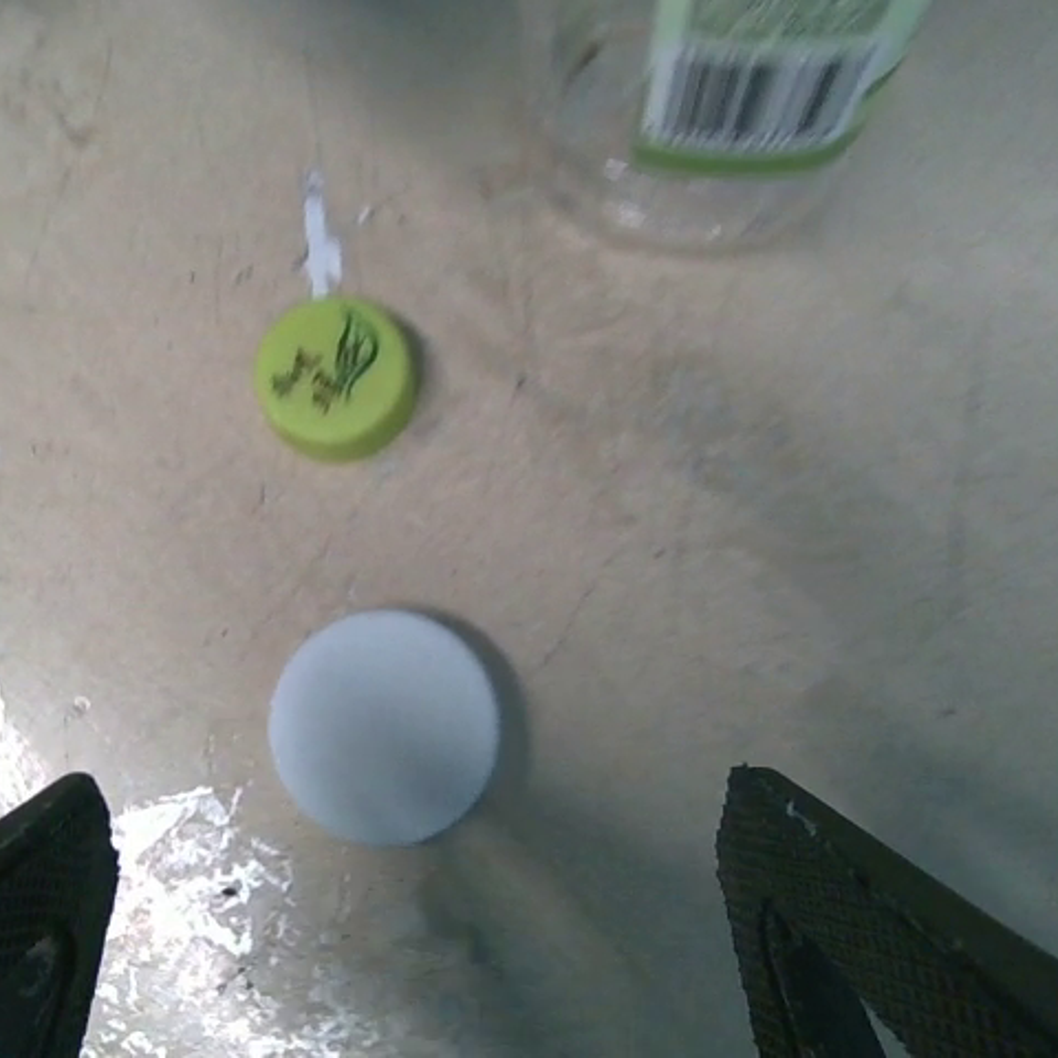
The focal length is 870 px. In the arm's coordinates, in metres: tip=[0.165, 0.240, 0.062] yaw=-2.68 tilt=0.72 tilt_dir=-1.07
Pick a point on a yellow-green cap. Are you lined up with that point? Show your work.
Yellow-green cap: at (338, 373)
Spot straight below the gripper: (429, 790)
Gap right in the picture ~ -0.016 m
Gap up in the picture ~ 0.074 m
Picture right, in the arm's axes = (cos(yaw), sin(yaw)) = (cos(-2.68), sin(-2.68)) = (-0.895, -0.445)
Picture up, in the arm's axes = (-sin(yaw), cos(yaw)) = (0.445, -0.895)
Move = gap right * picture right + gap up * picture up = -0.016 * (-0.895, -0.445) + 0.074 * (0.445, -0.895) = (0.047, -0.059) m
Target = tip + move = (0.165, 0.240) + (0.047, -0.059) = (0.212, 0.181) m
Distance to move = sqrt(0.047**2 + (-0.059)**2) = 0.075 m
Lined up (within 0.02 m)? 0.075 >= 0.02, so no
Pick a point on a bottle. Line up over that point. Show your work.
Bottle: at (699, 122)
Spot straight below the gripper: (429, 790)
Gap right in the picture ~ 0.042 m
Gap up in the picture ~ 0.098 m
Picture right, in the arm's axes = (cos(yaw), sin(yaw)) = (cos(-2.68), sin(-2.68)) = (-0.895, -0.445)
Picture up, in the arm's axes = (-sin(yaw), cos(yaw)) = (0.445, -0.895)
Move = gap right * picture right + gap up * picture up = 0.042 * (-0.895, -0.445) + 0.098 * (0.445, -0.895) = (0.006, -0.106) m
Target = tip + move = (0.165, 0.240) + (0.006, -0.106) = (0.171, 0.134) m
Distance to move = sqrt(0.006**2 + (-0.106)**2) = 0.106 m
Lined up already (within 0.02 m)? 0.106 >= 0.02, so no
